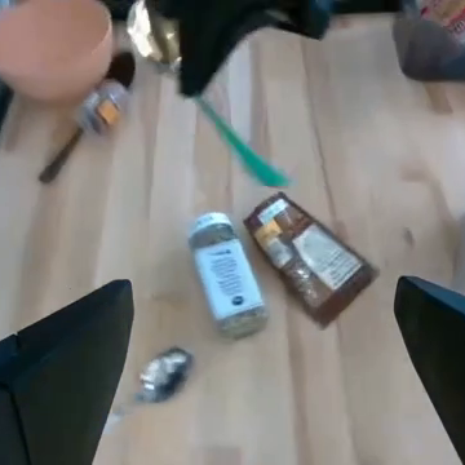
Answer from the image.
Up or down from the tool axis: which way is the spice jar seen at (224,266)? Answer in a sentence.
For pointing at the spice jar seen at (224,266), the required vertical shift in the end effector's frame is down.
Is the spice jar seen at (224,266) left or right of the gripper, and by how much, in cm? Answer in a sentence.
The TCP must translate sideways to align with the spice jar seen at (224,266), by 2cm left.
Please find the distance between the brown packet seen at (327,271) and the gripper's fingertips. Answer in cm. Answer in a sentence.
The gap from the gripper tips to the brown packet seen at (327,271) is around 29cm.
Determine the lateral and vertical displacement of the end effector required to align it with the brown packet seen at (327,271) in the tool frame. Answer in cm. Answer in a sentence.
The alignment correction needed for the brown packet seen at (327,271) in the end effector's frame is 8cm right and 12cm down.
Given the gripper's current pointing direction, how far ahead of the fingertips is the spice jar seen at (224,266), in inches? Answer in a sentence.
For the fingertips to be even with the spice jar seen at (224,266), the arm must advance 9in.
